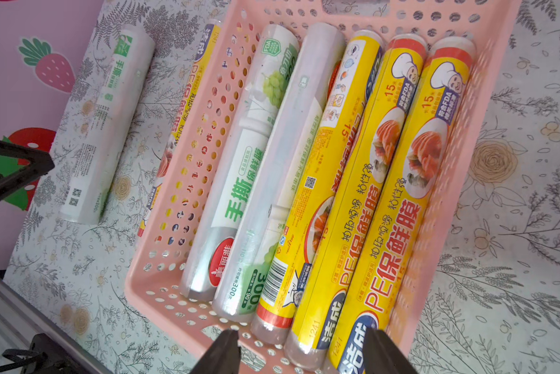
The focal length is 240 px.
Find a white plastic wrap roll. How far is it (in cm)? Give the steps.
Pixel: (100, 150)
Edges: (77, 222), (140, 28)
Span in the image = √((140 − 77)² + (222 − 28)²) = 204 px
Real span ≈ 29.9 cm
Distance from the camera = focal length × real span ÷ span in the image = 240 × 29.9 ÷ 204 = 35.2 cm
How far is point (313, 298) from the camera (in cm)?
22.2
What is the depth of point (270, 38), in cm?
27.7
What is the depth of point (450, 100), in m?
0.209
